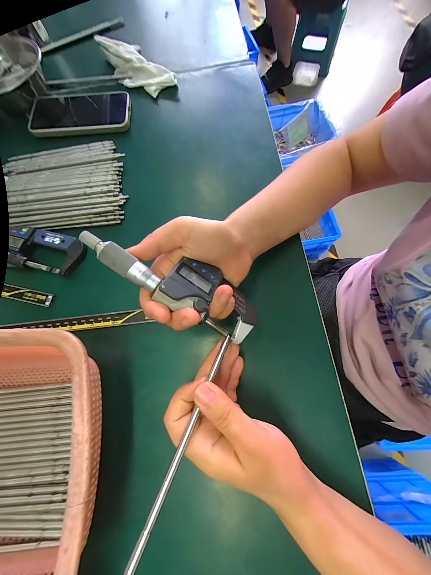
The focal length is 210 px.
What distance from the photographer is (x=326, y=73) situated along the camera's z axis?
153.6 cm

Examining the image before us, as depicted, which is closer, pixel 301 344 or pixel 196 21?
pixel 301 344

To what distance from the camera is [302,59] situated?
1.401 metres

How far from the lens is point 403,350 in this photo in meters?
0.220

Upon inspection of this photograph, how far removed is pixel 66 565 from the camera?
136 millimetres

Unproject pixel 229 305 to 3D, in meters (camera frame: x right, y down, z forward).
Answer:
(0.013, 0.016, 0.191)

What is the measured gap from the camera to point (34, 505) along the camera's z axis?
193 mm

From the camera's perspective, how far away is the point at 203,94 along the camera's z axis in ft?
1.169

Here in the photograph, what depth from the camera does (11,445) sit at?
208 millimetres

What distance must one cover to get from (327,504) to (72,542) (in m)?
0.173

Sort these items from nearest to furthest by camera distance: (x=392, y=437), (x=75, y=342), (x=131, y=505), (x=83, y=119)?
1. (x=75, y=342)
2. (x=131, y=505)
3. (x=392, y=437)
4. (x=83, y=119)

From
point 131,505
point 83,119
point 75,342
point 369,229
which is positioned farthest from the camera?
point 369,229

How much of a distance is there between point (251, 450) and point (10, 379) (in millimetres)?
266

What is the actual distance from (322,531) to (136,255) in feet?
0.764

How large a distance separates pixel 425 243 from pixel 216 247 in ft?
0.614

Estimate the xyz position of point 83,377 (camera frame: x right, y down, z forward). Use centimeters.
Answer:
(-10.3, 7.1, 16.8)

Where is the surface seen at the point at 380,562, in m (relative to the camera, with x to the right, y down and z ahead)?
(0.110, 0.184, 0.143)

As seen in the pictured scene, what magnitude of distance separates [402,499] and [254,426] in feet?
2.661

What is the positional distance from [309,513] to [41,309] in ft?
1.056

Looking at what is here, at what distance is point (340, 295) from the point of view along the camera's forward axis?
0.336 m

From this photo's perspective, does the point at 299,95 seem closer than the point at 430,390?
No

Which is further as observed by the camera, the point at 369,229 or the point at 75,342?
the point at 369,229

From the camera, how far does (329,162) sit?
0.814ft
